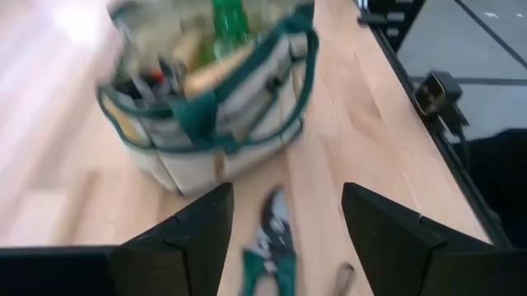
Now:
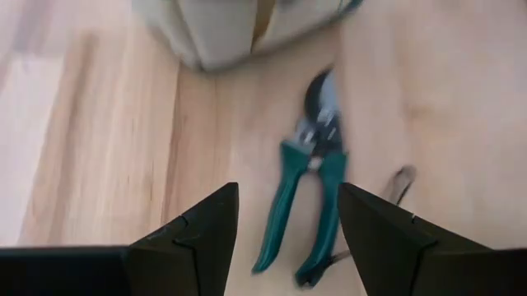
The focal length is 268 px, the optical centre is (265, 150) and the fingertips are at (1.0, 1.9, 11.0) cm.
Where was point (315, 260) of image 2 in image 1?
out of view
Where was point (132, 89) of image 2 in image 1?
[123, 211]
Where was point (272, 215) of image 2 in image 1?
out of view
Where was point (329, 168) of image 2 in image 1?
[281, 270]
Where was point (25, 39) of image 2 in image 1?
[40, 179]
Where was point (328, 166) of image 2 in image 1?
[280, 268]
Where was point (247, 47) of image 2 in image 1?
[214, 176]
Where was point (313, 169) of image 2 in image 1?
[268, 272]
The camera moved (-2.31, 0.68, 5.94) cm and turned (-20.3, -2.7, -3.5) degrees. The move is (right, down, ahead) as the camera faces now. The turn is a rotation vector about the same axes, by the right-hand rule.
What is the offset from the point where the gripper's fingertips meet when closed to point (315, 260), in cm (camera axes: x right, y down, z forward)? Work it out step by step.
In image 1: out of view, so can't triangulate
Depth ≈ 16.7 cm
Right of the camera = (x − centre x) × depth ÷ focal length = (315 − 265) × 16.7 ÷ 268 = 3.1 cm
Down from the camera = (y − centre y) × depth ÷ focal length = (260 − 150) × 16.7 ÷ 268 = 6.9 cm
Offset = (right, down, depth) − fingertips = (3.1, 6.9, 16.7) − (1.0, 1.9, 11.0) = (2.1, 5.0, 5.7) cm
Between the fingers? no
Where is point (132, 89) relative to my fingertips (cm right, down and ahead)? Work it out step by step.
In image 1: (123, 211)
Lens distortion: small, but the shift is too small to rely on once the turn is undone
Depth ≈ 20.3 cm
Right of the camera = (x − centre x) × depth ÷ focal length = (132 − 265) × 20.3 ÷ 268 = -10.1 cm
Down from the camera = (y − centre y) × depth ÷ focal length = (89 − 150) × 20.3 ÷ 268 = -4.6 cm
Offset = (right, down, depth) − fingertips = (-10.1, -4.6, 20.3) − (1.0, 1.9, 11.0) = (-11.1, -6.5, 9.3) cm
Between the fingers? no
